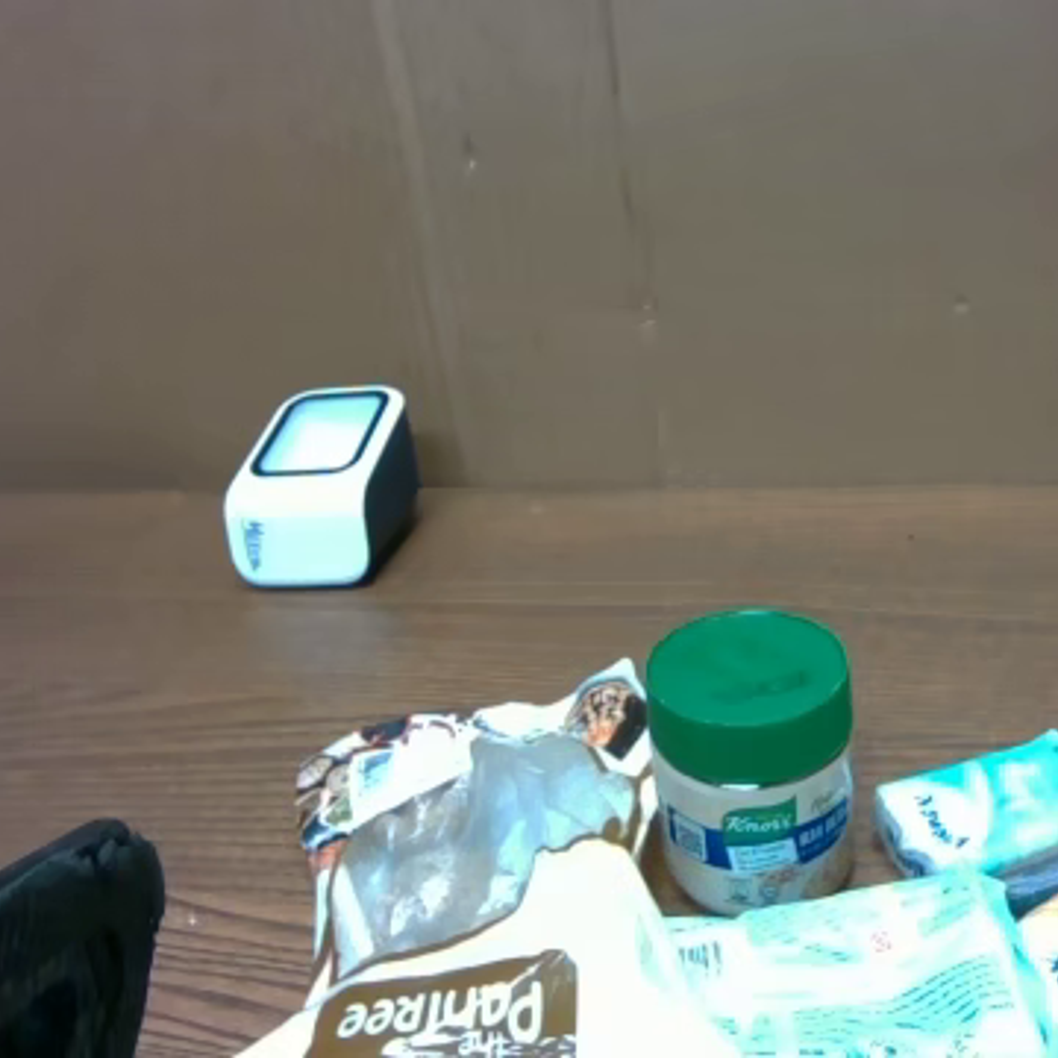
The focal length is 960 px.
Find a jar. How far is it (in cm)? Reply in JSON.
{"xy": [747, 674], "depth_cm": 29.9}
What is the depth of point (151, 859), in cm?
9.1
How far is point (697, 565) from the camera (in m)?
0.550
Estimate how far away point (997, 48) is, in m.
0.502
